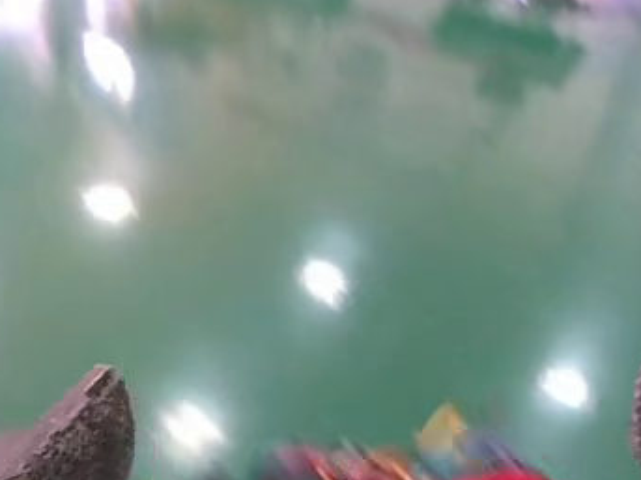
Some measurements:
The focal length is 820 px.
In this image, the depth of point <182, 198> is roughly 257 centimeters.
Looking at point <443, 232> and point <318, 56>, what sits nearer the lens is point <443, 232>.
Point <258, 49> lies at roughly 382 centimeters from the camera.
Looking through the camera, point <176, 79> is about 335 centimeters away.
